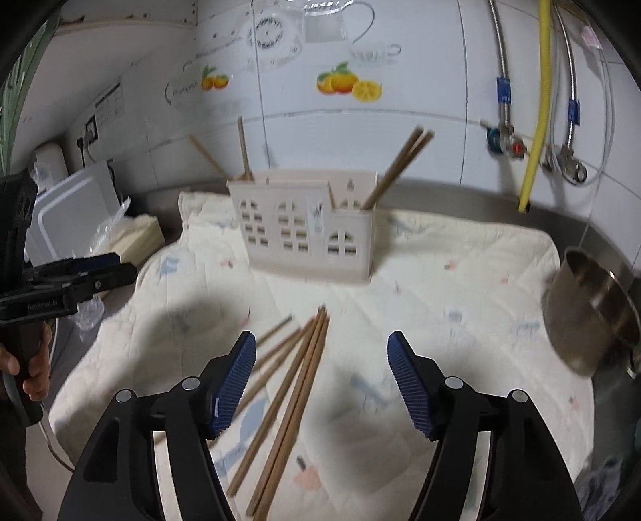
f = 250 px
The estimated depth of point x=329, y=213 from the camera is 278 mm.
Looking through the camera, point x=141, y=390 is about 209 mm away.
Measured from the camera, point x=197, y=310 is 314 mm away.
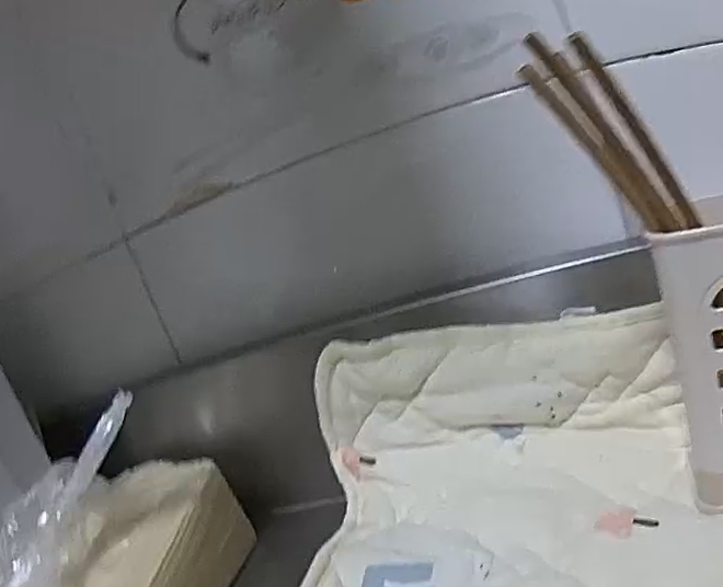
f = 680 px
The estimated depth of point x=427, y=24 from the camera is 387 mm.
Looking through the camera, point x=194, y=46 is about 423 mm away.
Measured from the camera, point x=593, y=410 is 372 mm away.
